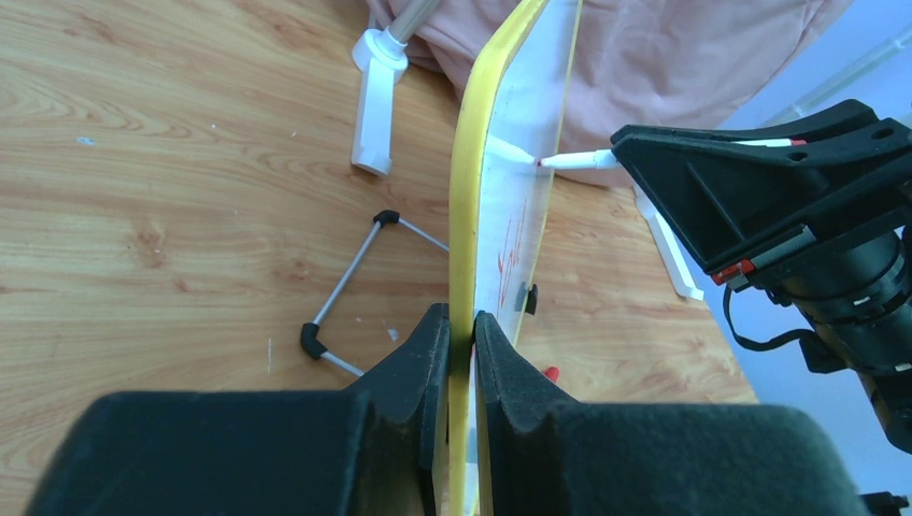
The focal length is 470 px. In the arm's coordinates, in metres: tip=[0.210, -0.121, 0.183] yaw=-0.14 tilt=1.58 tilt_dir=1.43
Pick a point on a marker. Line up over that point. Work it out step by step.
Marker: at (599, 158)
Where the gripper would land: (462, 320)
Offset right in the image ≈ 0.069 m
Offset up in the image ≈ 0.116 m
Image right, in the arm's axes = (cos(yaw), sin(yaw)) = (cos(-0.14), sin(-0.14)) = (0.990, -0.140)
Image up, in the arm's axes = (-sin(yaw), cos(yaw)) = (0.140, 0.990)
Move = offset right · image right + offset up · image up = 0.069 · (0.990, -0.140) + 0.116 · (0.140, 0.990) = (0.085, 0.105) m
Goal = tip + move = (0.210, -0.121) + (0.085, 0.105) = (0.295, -0.016) m
Length of the move = √(0.085² + 0.105²) = 0.135 m
Lined up already (within 0.02 m)? 0.135 ≥ 0.02, so no
